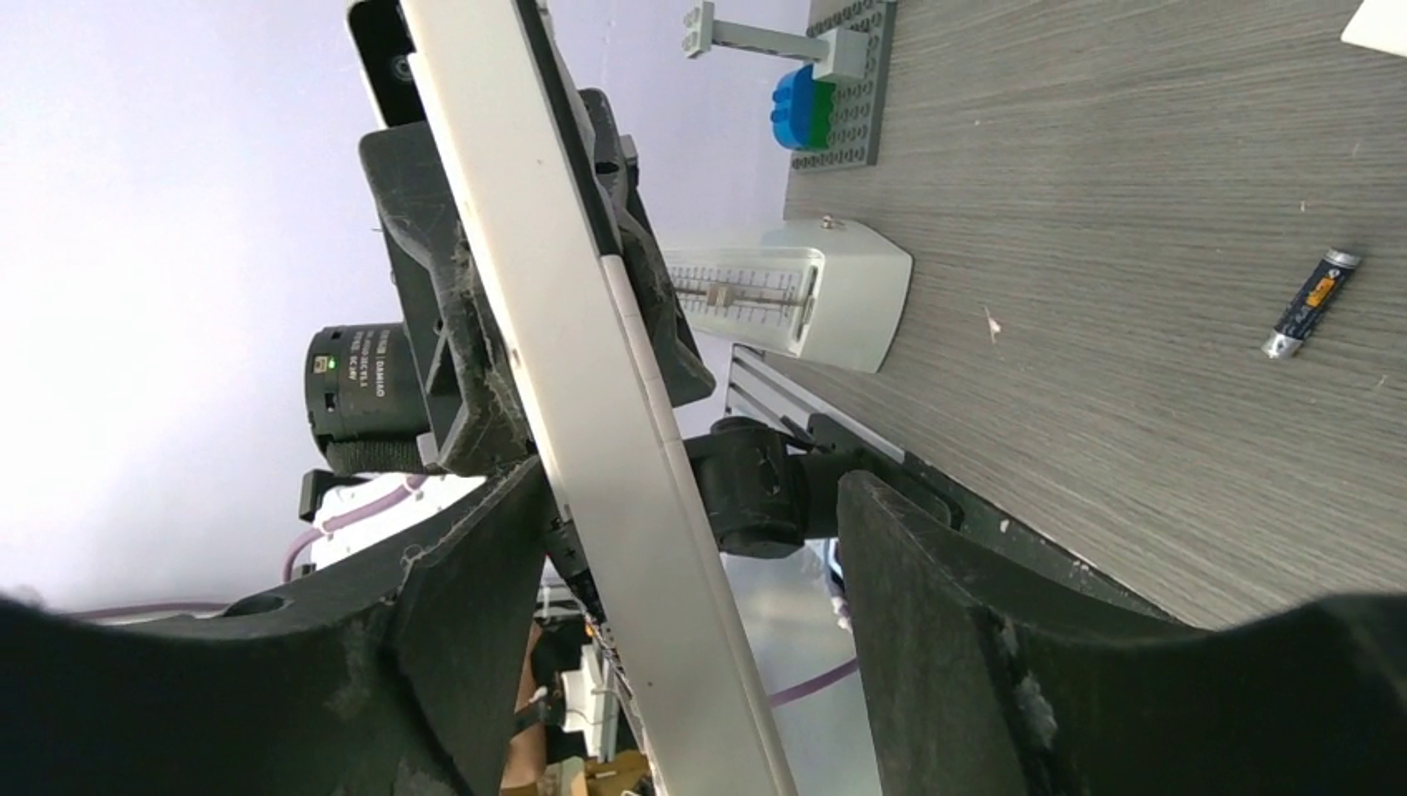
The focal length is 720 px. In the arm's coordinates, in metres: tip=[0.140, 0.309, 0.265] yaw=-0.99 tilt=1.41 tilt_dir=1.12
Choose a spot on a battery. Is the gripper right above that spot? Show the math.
Battery: pixel (1341, 264)
Spot straight below the gripper: right of the image
Gap right in the image ≈ -0.019 m
Gap up in the image ≈ 0.077 m
Image right, in the arm's axes = (cos(yaw), sin(yaw)) = (cos(-0.99), sin(-0.99)) = (0.549, -0.836)
Image up, in the arm's axes = (-sin(yaw), cos(yaw)) = (0.836, 0.549)
Move = gap right * image right + gap up * image up = -0.019 * (0.549, -0.836) + 0.077 * (0.836, 0.549) = (0.054, 0.058) m
Target = tip + move = (0.140, 0.309) + (0.054, 0.058) = (0.194, 0.367) m
Distance to move = sqrt(0.054^2 + 0.058^2) = 0.079 m
Lined up (within 0.02 m)? 0.079 >= 0.02, so no
